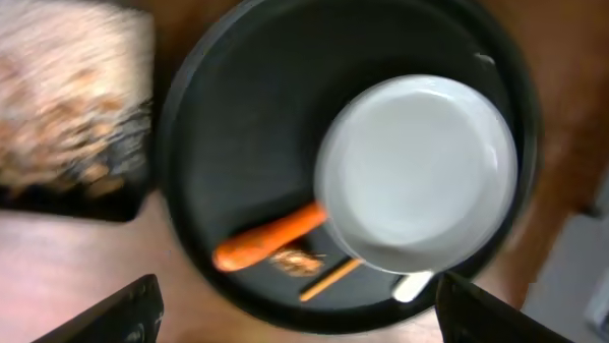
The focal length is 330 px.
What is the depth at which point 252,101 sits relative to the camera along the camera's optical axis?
0.303 meters

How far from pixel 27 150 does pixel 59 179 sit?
36 mm

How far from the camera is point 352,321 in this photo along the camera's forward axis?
0.373m

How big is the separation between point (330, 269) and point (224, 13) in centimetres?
27.1

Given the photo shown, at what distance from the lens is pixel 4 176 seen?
0.301 metres

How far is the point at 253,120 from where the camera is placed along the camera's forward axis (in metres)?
0.308

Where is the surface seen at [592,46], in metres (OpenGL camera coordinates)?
(0.275, 0.120, -0.316)

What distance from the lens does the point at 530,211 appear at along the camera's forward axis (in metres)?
0.361

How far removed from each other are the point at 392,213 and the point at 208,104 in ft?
0.693

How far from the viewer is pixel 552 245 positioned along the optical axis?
0.376 meters

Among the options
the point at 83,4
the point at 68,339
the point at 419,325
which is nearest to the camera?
the point at 68,339

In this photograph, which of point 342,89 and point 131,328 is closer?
point 131,328

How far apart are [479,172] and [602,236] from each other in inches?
5.54

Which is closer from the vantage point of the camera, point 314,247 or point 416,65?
point 416,65

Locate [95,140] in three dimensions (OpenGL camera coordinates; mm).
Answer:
(-196, 29, -305)

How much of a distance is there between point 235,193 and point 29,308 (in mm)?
263

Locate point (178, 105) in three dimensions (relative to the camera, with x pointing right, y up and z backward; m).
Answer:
(-0.110, 0.058, -0.288)

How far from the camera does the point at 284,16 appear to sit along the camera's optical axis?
0.284 meters

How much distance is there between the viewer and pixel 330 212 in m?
0.323

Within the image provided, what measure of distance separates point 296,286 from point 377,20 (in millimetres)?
277

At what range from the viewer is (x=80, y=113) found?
295 millimetres

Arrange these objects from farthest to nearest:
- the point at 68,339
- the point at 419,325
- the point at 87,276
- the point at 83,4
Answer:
the point at 419,325 → the point at 87,276 → the point at 83,4 → the point at 68,339

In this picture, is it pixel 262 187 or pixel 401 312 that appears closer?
pixel 262 187
